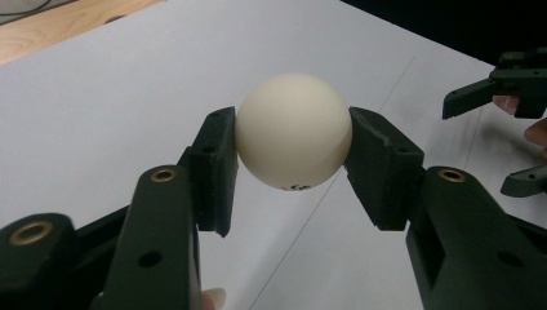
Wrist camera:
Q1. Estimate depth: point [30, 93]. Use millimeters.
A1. 238 millimeters.

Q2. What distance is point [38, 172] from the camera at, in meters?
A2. 0.196 meters.

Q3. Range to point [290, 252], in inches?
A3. 7.4 inches.

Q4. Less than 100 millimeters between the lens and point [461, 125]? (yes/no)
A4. No.

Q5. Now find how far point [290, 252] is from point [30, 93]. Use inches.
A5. 10.1 inches.

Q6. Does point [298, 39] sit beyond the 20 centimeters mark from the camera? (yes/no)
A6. Yes.

